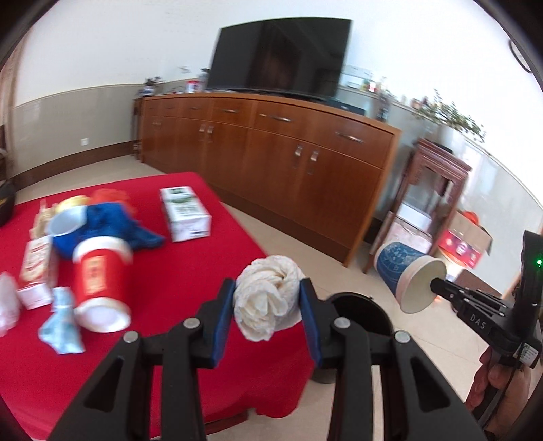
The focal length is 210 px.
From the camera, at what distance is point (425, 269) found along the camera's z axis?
0.516ft

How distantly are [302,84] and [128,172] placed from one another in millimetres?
1770

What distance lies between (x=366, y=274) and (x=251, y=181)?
0.87 metres

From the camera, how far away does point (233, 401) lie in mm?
133

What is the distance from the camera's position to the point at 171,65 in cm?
174.4

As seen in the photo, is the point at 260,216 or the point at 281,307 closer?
the point at 281,307

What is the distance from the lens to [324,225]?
1079mm

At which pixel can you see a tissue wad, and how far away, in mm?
[268,297], 100 mm

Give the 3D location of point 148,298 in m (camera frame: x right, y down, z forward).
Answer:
(-0.133, 0.076, 0.199)

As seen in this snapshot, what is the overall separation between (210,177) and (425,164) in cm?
133.5

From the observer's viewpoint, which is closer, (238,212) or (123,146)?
(238,212)

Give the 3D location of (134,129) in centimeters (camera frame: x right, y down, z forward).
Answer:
(-162.3, -126.1, 196.5)

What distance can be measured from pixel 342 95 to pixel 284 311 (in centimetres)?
145.9

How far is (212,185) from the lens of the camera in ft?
4.72

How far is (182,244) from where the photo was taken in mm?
288

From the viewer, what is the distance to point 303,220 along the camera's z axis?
1139mm

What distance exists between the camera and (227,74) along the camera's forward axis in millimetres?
1325

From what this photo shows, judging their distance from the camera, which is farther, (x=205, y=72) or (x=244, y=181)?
(x=205, y=72)
